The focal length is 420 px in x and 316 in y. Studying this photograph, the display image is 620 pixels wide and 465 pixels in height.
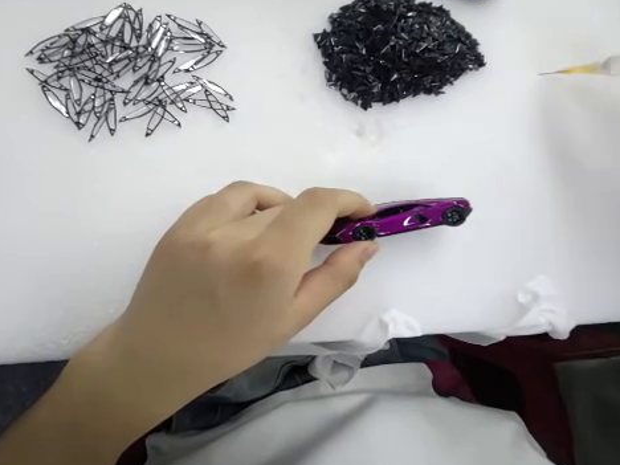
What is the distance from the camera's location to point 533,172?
244mm

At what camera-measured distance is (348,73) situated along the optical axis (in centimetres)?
22.1

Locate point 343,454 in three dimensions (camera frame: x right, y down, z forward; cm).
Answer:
(1.6, 15.7, 24.0)

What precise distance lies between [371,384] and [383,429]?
5.4 cm

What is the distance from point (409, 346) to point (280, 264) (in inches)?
10.81

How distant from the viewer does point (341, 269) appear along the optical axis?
174 mm

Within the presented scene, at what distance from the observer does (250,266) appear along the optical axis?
14.4 cm

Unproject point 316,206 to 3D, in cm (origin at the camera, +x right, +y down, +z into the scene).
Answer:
(0.2, -1.3, 15.5)

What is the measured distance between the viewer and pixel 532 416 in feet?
2.714

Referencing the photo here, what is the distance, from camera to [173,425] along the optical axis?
0.945 ft

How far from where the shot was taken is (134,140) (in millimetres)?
196

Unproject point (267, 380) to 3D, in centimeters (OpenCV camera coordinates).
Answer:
(-3.4, 14.4, 31.9)

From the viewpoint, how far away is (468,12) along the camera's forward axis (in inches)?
9.83

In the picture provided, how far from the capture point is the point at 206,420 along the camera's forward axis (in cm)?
29.9
